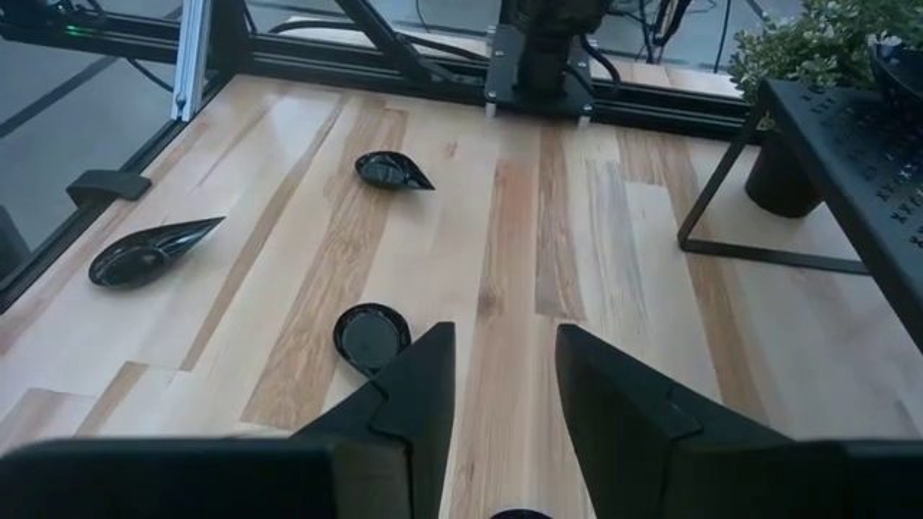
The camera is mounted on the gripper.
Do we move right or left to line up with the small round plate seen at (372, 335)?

left

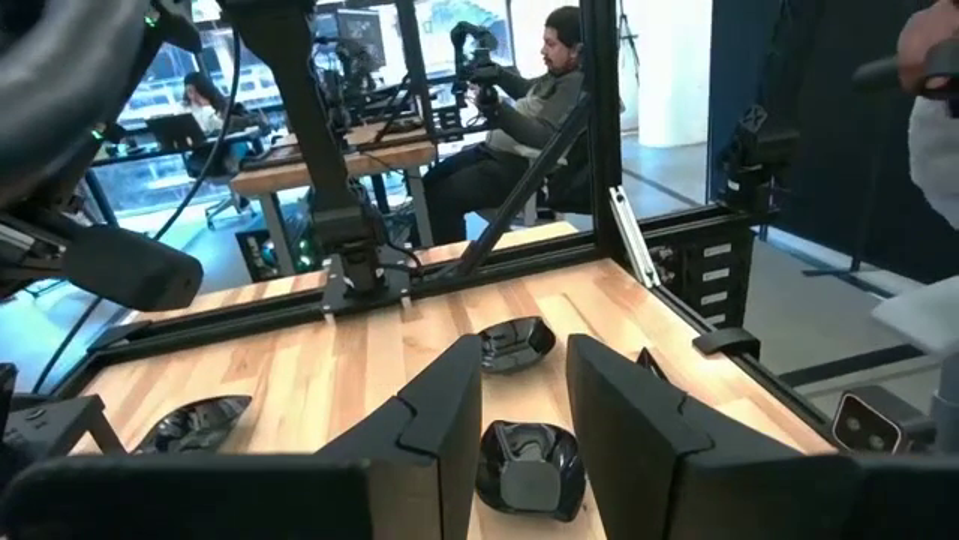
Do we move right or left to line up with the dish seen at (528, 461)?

right

